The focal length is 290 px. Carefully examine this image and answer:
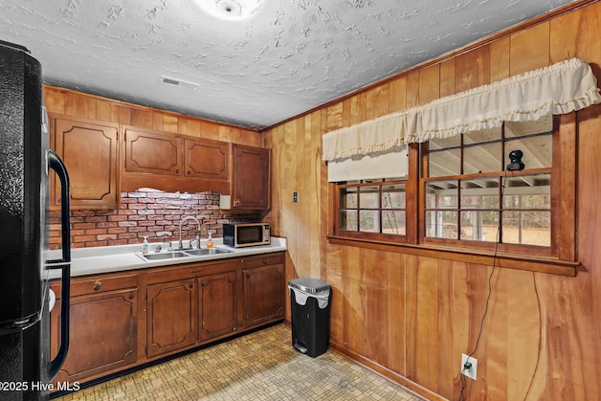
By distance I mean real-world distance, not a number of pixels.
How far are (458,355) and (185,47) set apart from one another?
2831 mm

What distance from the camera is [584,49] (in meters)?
1.54

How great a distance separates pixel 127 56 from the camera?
2.08 metres

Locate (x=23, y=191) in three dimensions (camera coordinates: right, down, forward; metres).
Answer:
(-0.63, -0.02, 0.65)

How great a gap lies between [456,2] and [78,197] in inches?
122

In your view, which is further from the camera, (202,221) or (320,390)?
(202,221)

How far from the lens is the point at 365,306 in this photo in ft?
8.54

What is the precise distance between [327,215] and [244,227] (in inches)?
41.9

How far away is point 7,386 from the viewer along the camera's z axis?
62 cm

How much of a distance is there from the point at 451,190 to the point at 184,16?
2085mm

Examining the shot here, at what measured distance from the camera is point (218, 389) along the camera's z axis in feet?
7.41

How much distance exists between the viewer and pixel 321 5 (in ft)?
5.17

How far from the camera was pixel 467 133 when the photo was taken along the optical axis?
2042 millimetres

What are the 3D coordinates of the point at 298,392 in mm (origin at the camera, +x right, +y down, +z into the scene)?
(-19, 1491, 2228)

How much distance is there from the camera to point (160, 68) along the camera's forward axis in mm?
2250

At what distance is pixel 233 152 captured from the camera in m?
3.39

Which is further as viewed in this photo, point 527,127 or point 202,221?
point 202,221

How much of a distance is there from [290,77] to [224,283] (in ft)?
6.90

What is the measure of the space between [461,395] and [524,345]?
1.92 feet

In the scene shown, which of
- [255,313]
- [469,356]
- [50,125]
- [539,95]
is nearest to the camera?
[539,95]

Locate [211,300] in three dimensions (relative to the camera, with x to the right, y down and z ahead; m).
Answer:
(-0.90, 1.00, 2.88)

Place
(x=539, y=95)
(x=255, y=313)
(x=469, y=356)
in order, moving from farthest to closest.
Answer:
(x=255, y=313) > (x=469, y=356) > (x=539, y=95)

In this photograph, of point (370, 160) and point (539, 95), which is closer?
point (539, 95)
